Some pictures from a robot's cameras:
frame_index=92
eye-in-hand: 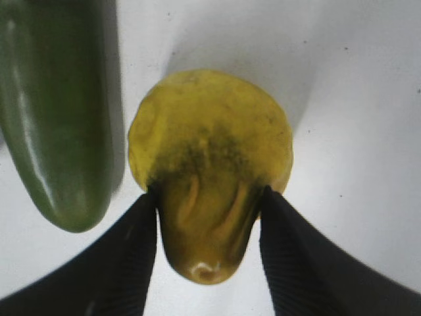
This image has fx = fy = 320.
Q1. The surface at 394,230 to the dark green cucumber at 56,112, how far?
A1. 18.0 centimetres

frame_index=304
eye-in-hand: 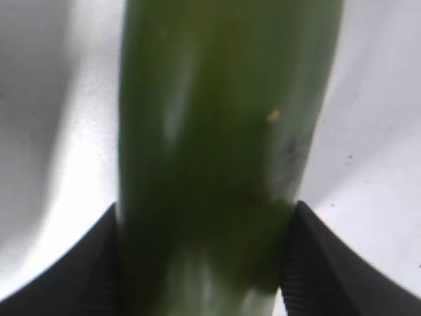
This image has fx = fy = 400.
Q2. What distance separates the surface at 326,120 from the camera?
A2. 11.1 centimetres

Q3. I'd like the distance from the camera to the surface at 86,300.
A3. 7.6 centimetres

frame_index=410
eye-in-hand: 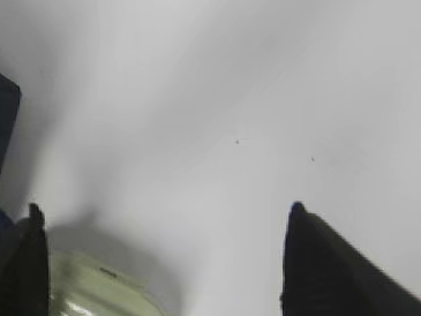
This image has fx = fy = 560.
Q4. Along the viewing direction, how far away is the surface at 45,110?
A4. 37.3 centimetres

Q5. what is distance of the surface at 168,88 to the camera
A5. 36.3 centimetres

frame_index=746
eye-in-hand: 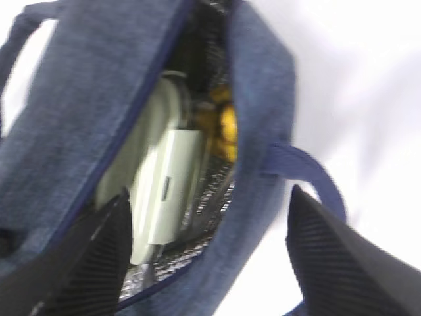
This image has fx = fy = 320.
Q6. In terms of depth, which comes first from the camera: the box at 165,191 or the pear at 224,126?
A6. the box

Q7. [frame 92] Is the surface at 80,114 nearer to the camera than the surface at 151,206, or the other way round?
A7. the surface at 151,206

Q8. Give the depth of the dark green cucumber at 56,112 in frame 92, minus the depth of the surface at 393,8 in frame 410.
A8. -20.4 centimetres

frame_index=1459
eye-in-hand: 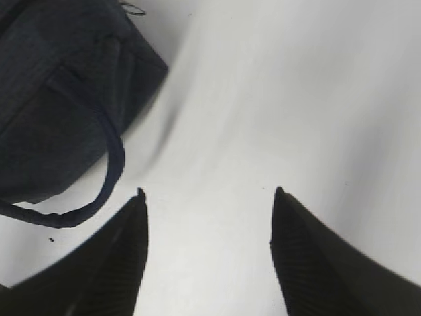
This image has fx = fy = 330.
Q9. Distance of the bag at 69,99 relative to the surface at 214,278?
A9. 25.6 centimetres

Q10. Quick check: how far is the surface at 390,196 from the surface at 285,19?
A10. 23.1 centimetres

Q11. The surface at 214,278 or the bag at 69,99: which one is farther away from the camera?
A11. the surface at 214,278

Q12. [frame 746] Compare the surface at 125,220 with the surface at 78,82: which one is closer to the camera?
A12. the surface at 125,220

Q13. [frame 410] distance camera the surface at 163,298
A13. 35.0 centimetres

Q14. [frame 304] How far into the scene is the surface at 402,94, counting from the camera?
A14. 10.7 centimetres

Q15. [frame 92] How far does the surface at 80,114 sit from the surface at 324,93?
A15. 11.5 centimetres

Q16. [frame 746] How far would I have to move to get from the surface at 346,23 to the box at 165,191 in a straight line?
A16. 22.5 centimetres

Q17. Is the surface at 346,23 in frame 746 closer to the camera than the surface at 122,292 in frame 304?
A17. no

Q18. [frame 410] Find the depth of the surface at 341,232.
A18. 34.1 centimetres

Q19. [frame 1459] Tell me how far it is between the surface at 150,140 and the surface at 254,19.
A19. 18.9 centimetres

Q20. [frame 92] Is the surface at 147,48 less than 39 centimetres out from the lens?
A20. yes

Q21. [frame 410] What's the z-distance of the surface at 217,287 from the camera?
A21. 34.8 centimetres

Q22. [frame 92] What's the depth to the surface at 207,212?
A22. 10.4 centimetres

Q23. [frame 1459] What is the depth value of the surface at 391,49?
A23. 36.3 centimetres

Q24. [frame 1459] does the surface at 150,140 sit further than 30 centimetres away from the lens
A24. yes

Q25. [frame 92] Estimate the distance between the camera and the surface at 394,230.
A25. 17.6 centimetres

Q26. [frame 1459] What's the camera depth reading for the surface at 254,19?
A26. 38.4 centimetres

